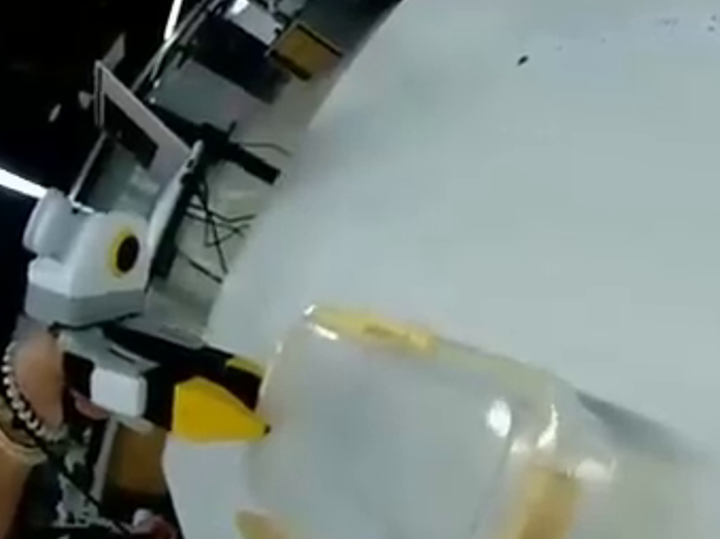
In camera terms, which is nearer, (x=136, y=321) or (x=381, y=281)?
(x=136, y=321)

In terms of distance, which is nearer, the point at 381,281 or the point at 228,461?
the point at 381,281

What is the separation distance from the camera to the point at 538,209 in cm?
24.3

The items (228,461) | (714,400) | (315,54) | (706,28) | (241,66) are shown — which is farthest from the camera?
(241,66)

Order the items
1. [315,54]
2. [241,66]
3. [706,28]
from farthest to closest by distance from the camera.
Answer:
[241,66] → [315,54] → [706,28]

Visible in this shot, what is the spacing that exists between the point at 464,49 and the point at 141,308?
1.303ft

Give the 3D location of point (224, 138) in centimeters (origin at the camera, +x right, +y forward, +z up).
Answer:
(-27.7, 85.0, 26.6)

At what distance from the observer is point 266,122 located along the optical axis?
557.5 centimetres

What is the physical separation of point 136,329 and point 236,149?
0.708m

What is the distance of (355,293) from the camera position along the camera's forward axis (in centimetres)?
36.0

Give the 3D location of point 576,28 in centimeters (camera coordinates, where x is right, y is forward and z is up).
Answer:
(16.0, 30.8, 21.3)

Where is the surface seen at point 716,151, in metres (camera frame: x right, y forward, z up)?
(0.165, 0.165, 0.070)

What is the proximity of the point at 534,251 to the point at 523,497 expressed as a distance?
160 mm

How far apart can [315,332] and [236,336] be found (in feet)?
1.197

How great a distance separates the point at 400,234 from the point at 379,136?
0.618 feet

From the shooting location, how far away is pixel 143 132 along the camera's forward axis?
74.8 centimetres

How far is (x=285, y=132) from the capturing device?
453.4 centimetres

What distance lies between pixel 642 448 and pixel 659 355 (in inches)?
1.55

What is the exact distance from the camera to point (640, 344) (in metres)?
0.158

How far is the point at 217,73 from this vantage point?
555.7 cm

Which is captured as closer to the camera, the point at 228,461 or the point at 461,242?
the point at 461,242

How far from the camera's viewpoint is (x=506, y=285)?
0.770ft

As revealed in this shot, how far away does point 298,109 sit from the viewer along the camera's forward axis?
4715 millimetres
